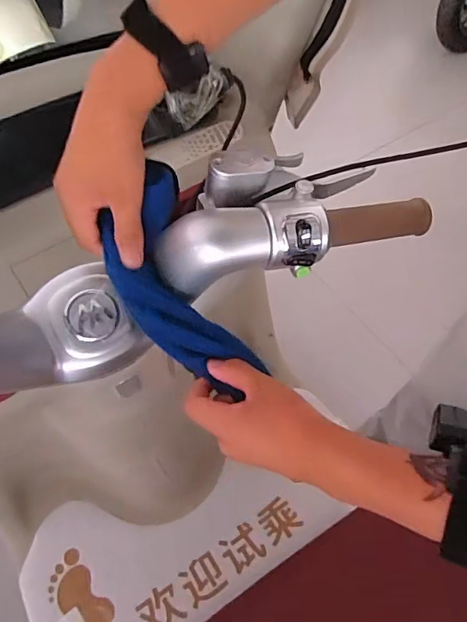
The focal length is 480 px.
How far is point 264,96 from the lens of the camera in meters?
0.620

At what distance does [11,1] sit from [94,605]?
1.982m

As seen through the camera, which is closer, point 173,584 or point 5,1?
point 173,584

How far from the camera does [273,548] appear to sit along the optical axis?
927mm

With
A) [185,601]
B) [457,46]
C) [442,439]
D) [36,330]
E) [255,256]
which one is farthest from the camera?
[457,46]

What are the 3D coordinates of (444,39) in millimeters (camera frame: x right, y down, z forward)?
(957, -1229, 2171)

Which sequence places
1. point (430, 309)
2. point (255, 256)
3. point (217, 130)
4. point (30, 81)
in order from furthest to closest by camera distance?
point (430, 309)
point (217, 130)
point (30, 81)
point (255, 256)

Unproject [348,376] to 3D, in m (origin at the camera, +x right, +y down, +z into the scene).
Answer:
(0.286, 0.161, 1.189)

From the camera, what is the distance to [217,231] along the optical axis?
1.285 feet

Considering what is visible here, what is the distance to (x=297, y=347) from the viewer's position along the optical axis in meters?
1.186

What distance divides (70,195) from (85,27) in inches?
90.90

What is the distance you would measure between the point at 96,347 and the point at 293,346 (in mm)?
787

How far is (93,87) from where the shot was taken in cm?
36.9

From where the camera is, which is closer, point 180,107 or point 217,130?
point 180,107

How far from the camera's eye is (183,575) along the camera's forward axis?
911 millimetres

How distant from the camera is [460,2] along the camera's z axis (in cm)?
204.3

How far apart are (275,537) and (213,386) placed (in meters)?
0.650

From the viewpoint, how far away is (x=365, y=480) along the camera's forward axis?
0.315m

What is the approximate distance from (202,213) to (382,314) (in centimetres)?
96.4

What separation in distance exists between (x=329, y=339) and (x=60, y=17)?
187.0 cm

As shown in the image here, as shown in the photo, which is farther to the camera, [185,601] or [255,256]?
[185,601]

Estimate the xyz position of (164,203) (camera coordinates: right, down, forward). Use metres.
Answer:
(-0.060, -0.094, 0.417)

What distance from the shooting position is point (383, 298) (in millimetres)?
1275
